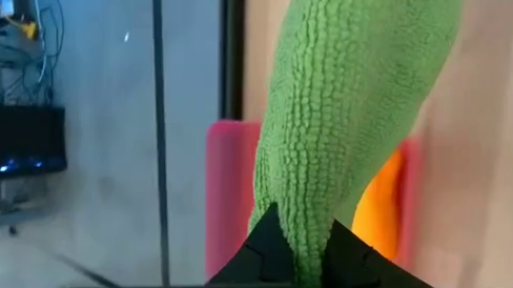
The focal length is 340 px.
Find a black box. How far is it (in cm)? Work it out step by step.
Position in the image: (22, 139)
Edge pixels: (17, 105), (20, 177)
Apparent size = √((20 − 17)² + (177 − 105)²) = 72 px
Real size ≈ 49.5 cm
Depth = focal length × real size ÷ apparent size = 340 × 49.5 ÷ 72 = 233.8 cm
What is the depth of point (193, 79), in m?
1.649
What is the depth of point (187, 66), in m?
1.662
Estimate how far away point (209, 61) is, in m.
1.576
